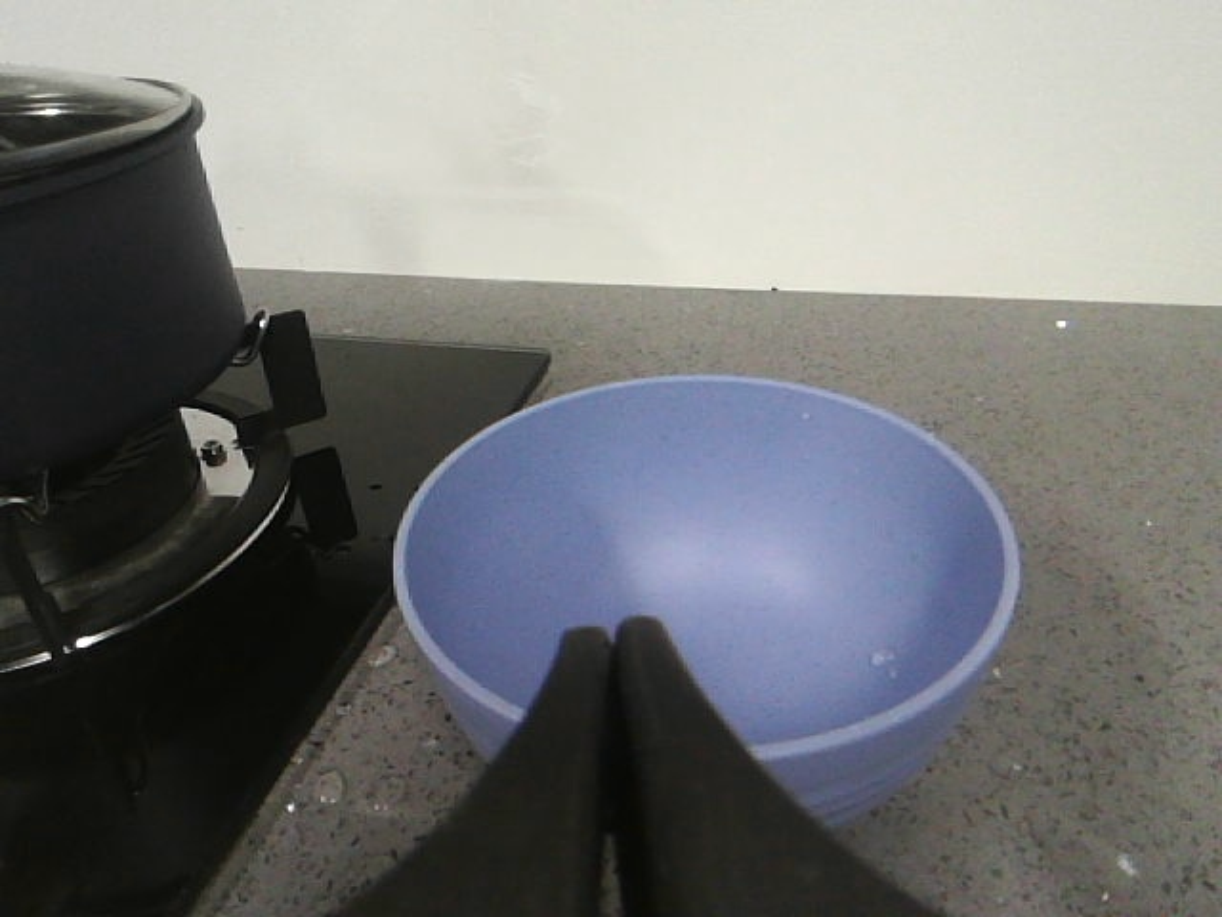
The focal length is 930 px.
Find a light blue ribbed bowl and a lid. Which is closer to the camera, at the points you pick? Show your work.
Light blue ribbed bowl: at (707, 575), depth ≈ 29.4 cm
Lid: at (86, 113), depth ≈ 32.8 cm
Compare the depths: 29.4 < 32.8
Answer: light blue ribbed bowl
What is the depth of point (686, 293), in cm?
53.6
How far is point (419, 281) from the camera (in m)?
0.574
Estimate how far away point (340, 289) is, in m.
0.572
